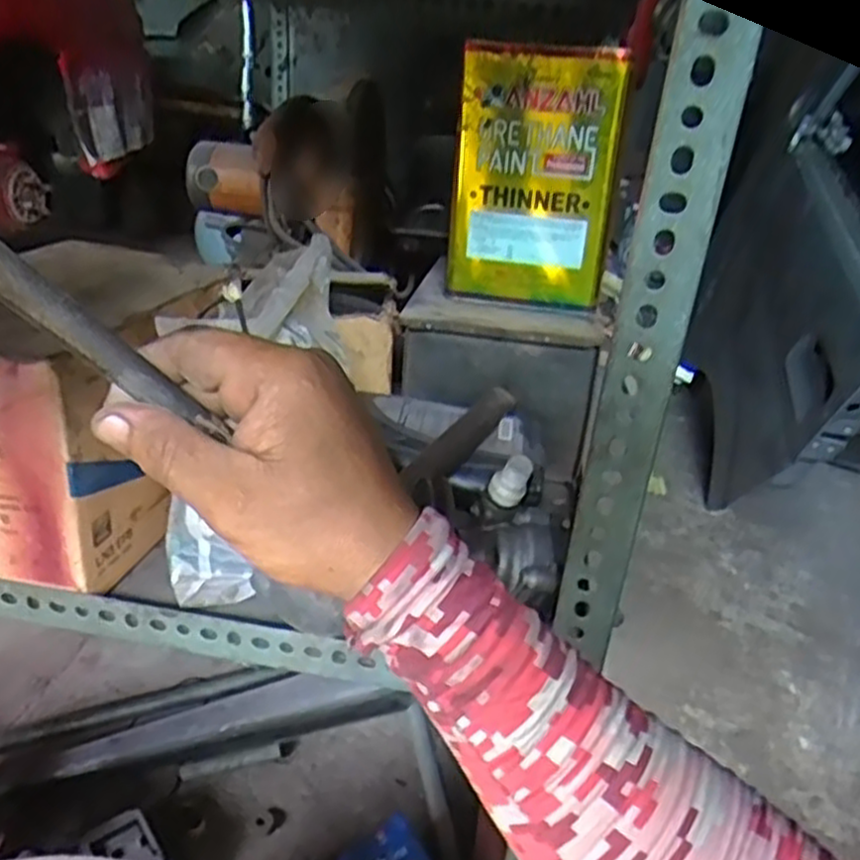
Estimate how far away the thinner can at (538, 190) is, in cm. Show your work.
Edge pixels: (549, 48), (527, 302)
Physical size: about 26.6 cm
Size in the image = sqrt((549 - 527)^2 + (302 - 48)^2) = 255 px
Focal length: about 770 px
Distance from the camera = focal length * physical size / size in the image = 770 * 26.6 / 255 = 80.3 cm
